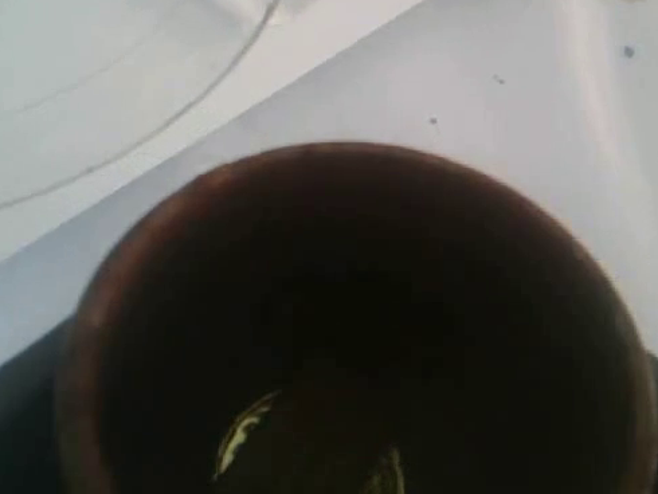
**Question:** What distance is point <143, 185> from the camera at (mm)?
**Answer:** Around 522 mm

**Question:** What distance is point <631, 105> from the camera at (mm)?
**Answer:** Around 609 mm

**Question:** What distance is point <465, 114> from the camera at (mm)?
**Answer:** Around 608 mm

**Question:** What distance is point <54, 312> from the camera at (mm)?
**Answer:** Around 634 mm

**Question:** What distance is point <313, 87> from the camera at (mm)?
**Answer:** Around 566 mm

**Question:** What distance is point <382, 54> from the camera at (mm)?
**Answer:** Around 609 mm

